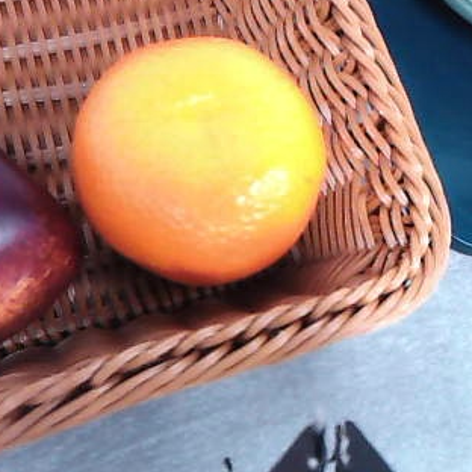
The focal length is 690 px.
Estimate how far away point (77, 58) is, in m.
0.26
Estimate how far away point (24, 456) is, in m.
0.23
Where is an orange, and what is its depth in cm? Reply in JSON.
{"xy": [198, 139], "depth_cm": 19.3}
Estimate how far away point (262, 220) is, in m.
0.20
